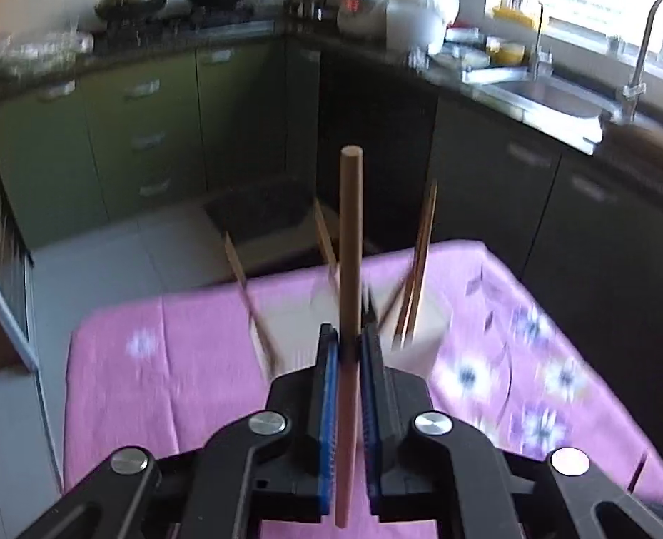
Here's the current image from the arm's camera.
Input: What's the range from the camera to point (x=24, y=26)?
Output: 1.38 metres
Input: Camera-wise, point (x=302, y=229) or point (x=542, y=50), which is closer?
Output: Point (x=542, y=50)
Input: Now find how far point (x=472, y=162) is from point (x=302, y=229).
Output: 0.93 metres
Input: How far is point (x=129, y=292) to point (x=24, y=26)?
Output: 1.31 metres
